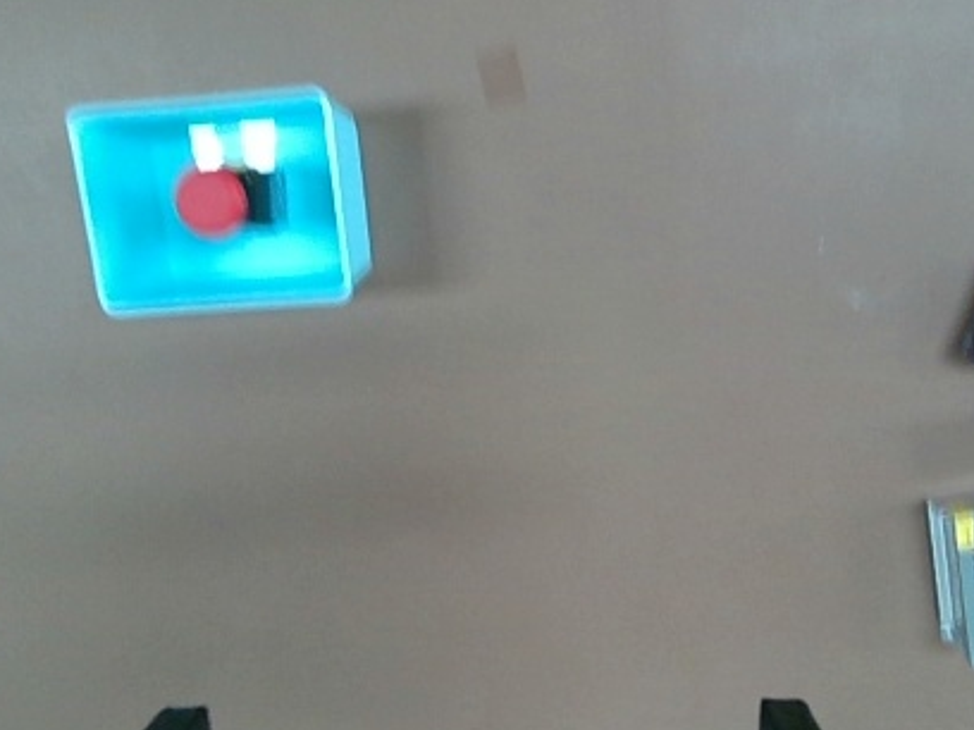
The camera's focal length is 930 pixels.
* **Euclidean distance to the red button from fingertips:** 391 mm
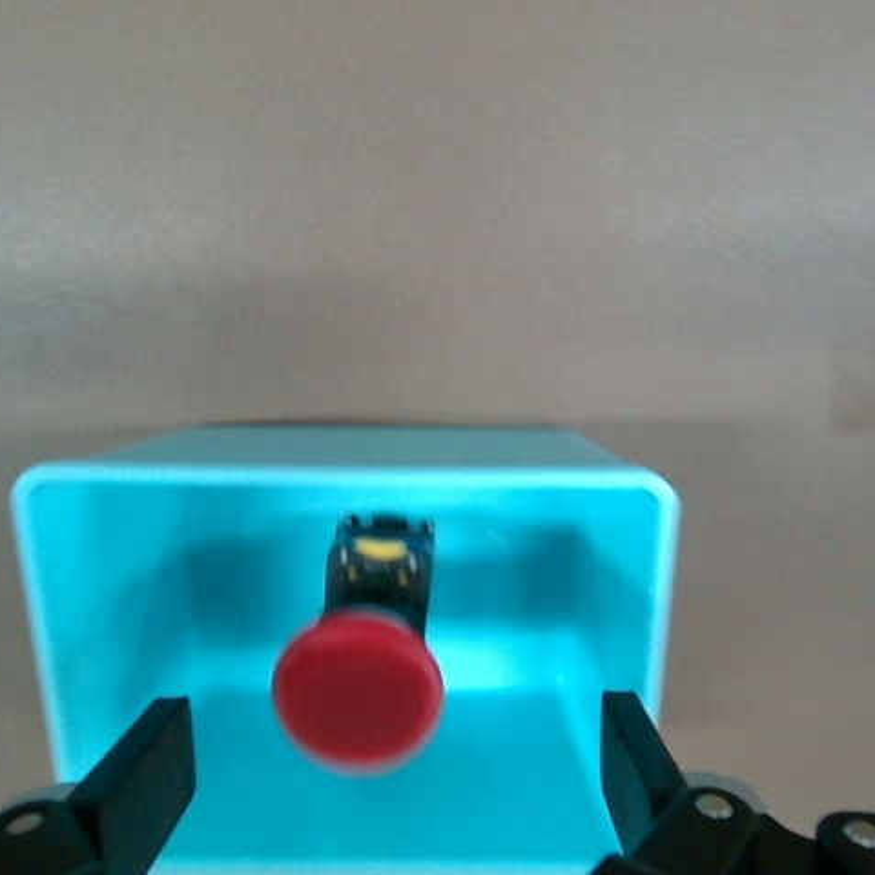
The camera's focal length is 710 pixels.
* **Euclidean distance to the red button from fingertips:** 20 mm
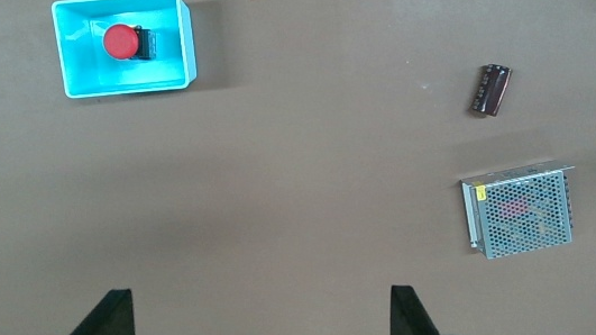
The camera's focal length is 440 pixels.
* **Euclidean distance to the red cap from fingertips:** 394 mm
